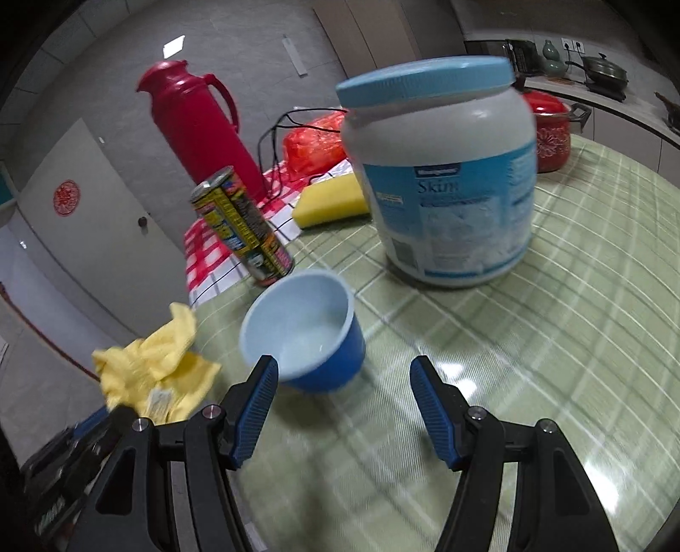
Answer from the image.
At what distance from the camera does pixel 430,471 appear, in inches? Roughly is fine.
5 in.

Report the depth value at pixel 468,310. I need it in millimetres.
180 mm.

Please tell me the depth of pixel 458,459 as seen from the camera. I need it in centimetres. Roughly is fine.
6 cm.

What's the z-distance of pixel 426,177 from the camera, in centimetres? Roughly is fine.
13 cm.

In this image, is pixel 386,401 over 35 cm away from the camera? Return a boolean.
False

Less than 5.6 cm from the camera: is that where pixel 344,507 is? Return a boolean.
False

